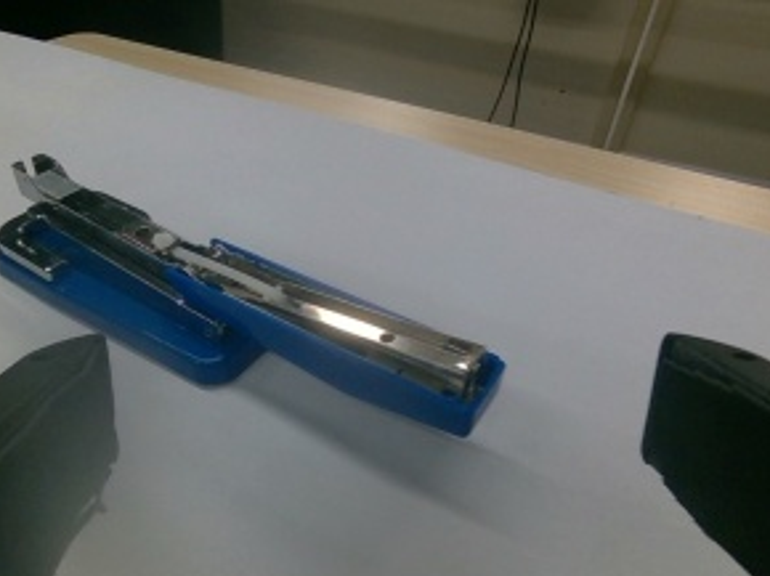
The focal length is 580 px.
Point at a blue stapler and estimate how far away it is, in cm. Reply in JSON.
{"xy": [200, 303], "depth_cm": 19.8}
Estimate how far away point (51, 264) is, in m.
0.226
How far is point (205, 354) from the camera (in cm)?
19.6
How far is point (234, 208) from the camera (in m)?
0.288
